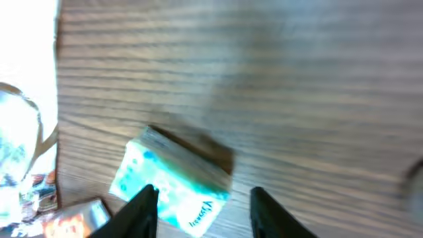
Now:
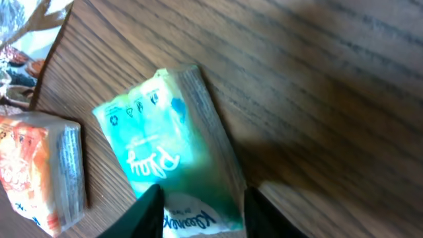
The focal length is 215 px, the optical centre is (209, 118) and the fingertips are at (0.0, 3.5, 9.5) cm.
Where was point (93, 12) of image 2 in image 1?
[73, 124]
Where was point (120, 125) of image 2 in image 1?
[128, 187]
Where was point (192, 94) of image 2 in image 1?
[153, 144]
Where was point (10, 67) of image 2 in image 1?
[34, 188]
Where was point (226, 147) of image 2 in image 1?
[192, 157]
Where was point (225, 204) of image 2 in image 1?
[209, 188]
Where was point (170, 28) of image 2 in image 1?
[126, 111]
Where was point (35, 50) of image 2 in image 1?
[45, 168]
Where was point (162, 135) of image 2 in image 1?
[150, 175]
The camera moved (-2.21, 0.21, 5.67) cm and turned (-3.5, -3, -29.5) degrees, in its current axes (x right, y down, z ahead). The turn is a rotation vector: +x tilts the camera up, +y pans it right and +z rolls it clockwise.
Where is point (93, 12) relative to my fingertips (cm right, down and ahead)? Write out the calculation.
Same point in image 1: (73, 124)
Lens distortion: small
Corrected for the turn = (73, 124) rotated by (3.5, 3, 29.5) degrees = (104, 48)
Disparity in y = 48 - 12 = 36 px
Pixels from centre = 48 - 118 = -70 px
Depth = (focal length · move down - pixels from centre · move ahead) / disparity = (215 · 0.21 - (-70) · 5.67) / 36 = (45.15 - (-396.9)) / 36 = 442.05 / 36 = 12.3 cm
Right of the camera = (x - centre x) · depth / focal length = (93 - 209) · 12.3 / 215 = -6.6 cm
Down from the camera = (y - centre y) · depth / focal length = (12 - 118) · 12.3 / 215 = -6.1 cm
Offset = (right, down, depth) - fingertips = (-6.6, -6.1, 12.3) - (0.0, 3.5, 9.5) = (-6.6, -9.6, 2.8) cm
Between the fingers? no
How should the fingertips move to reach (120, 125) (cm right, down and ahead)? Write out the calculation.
Same point in image 1: (128, 187)
Lens distortion: small
Corrected for the turn = (128, 187) rotated by (3.5, 3, 29.5) degrees = (122, 128)
Disparity in y = 128 - 125 = 3 px, too small to triangulate
Estimated depth ≈ 9.1 cm
Right of the camera = (x - centre x) · depth / focal length = (120 - 209) · 9.1 / 215 = -3.8 cm
Down from the camera = (y - centre y) · depth / focal length = (125 - 118) · 9.1 / 215 = 0.3 cm
Offset = (right, down, depth) - fingertips = (-3.8, 0.3, 9.1) - (0.0, 3.5, 9.5) = (-3.8, -3.2, -0.4) cm
Between the fingers? no
